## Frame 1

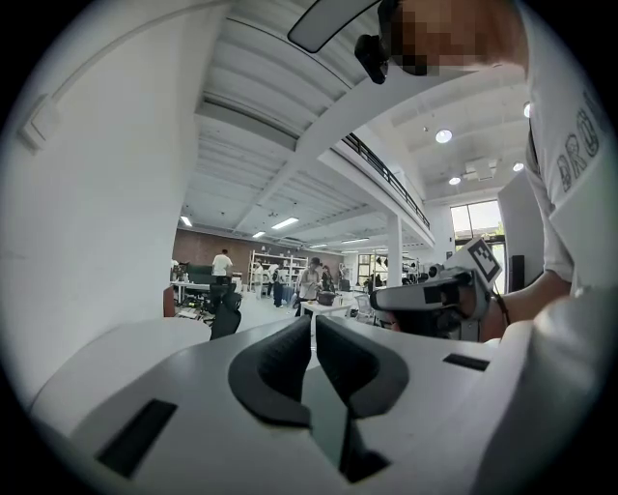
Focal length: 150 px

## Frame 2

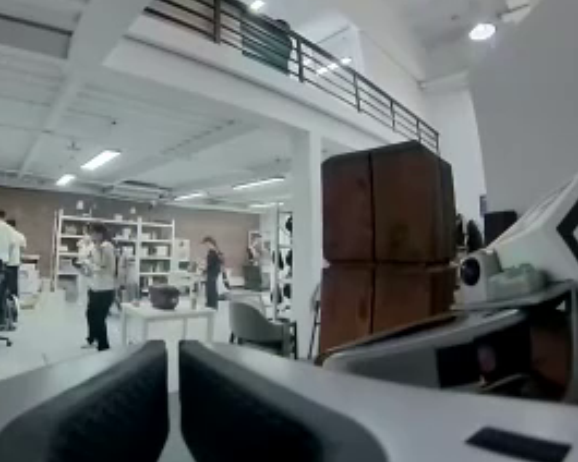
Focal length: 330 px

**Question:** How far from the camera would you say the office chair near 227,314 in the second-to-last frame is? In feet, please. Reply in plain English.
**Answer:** The camera is separated from the office chair near 227,314 in the second-to-last frame by 4.1 feet.

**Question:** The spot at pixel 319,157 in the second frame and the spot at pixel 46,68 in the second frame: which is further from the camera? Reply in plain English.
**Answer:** For the spot at pixel 319,157 in the second frame versus the spot at pixel 46,68 in the second frame, the deeper object is the spot at pixel 319,157 in the second frame.

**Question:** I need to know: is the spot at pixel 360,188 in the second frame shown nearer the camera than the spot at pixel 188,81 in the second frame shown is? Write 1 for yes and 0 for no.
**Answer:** 1

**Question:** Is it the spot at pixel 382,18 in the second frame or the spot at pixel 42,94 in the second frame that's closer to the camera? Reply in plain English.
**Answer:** Of the spot at pixel 382,18 in the second frame and the spot at pixel 42,94 in the second frame, the one in front from the camera's view is the spot at pixel 42,94 in the second frame.

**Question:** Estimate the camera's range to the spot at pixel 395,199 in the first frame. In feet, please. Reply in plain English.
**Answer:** The depth of the spot at pixel 395,199 in the first frame is 8.8 feet.

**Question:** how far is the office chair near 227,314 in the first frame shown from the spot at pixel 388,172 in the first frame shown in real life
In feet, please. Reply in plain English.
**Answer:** The distance separating the spot at pixel 388,172 in the first frame shown and the office chair near 227,314 in the first frame shown is roughly 14.2 feet.

